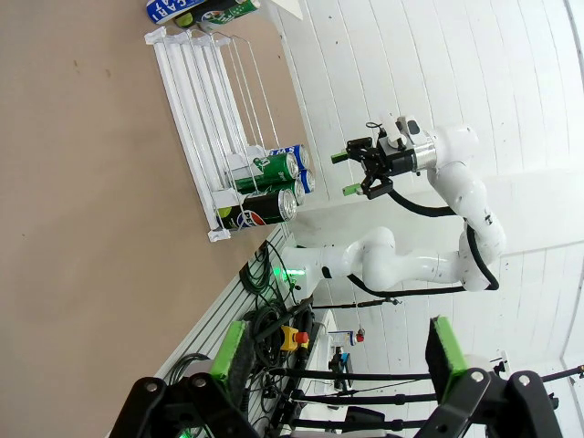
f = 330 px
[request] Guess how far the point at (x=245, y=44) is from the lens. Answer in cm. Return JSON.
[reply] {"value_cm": 78.0}
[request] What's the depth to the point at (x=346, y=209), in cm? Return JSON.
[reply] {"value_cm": 213.8}
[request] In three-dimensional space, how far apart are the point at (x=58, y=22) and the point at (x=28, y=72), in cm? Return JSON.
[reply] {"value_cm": 9.0}
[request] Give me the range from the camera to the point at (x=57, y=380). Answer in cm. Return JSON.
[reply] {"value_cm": 26.5}
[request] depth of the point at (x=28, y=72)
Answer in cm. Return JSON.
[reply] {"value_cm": 26.2}
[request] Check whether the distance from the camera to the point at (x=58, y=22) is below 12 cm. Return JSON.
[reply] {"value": false}
